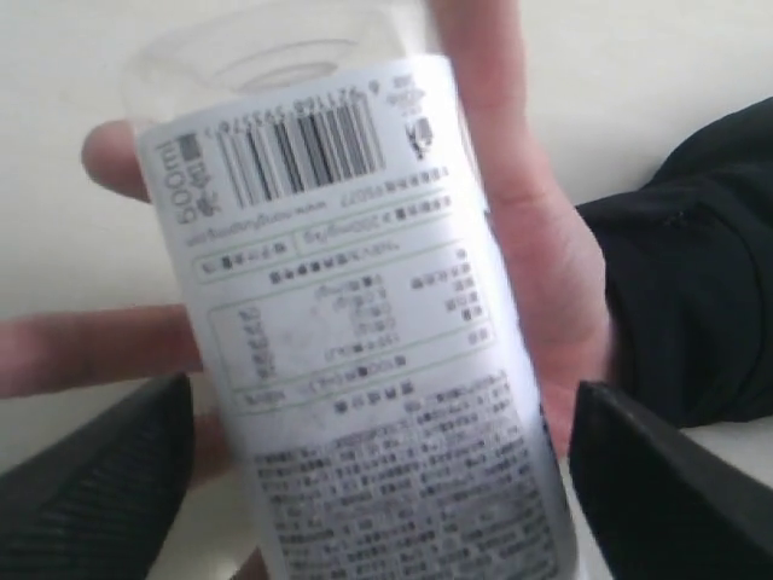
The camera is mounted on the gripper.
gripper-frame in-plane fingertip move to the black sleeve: 96 mm to the right / 10 mm up.
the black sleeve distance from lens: 195 mm.
